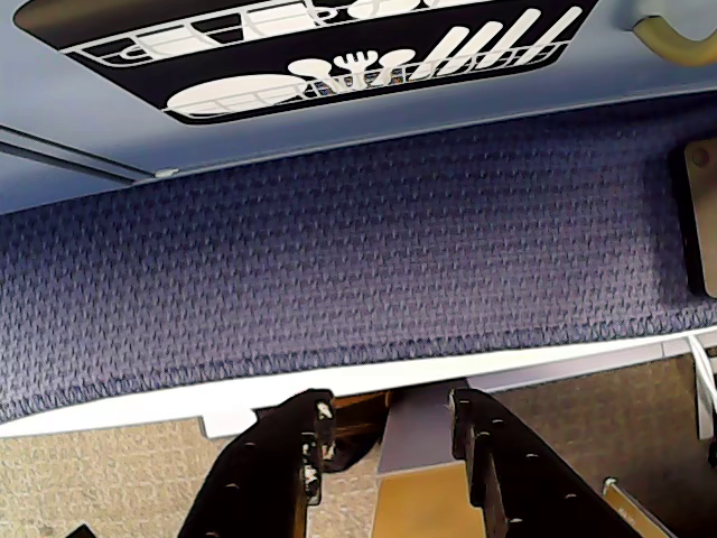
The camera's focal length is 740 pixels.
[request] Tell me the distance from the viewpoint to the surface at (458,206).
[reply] The range from the camera to the surface at (458,206) is 7 in.
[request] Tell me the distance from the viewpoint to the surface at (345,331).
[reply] The range from the camera to the surface at (345,331) is 8 in.
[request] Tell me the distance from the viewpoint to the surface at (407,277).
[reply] The range from the camera to the surface at (407,277) is 7 in.
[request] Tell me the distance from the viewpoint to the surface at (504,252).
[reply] The range from the camera to the surface at (504,252) is 7 in.
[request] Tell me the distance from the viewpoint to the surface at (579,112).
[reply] The range from the camera to the surface at (579,112) is 7 in.
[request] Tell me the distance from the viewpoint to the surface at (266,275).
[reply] The range from the camera to the surface at (266,275) is 8 in.
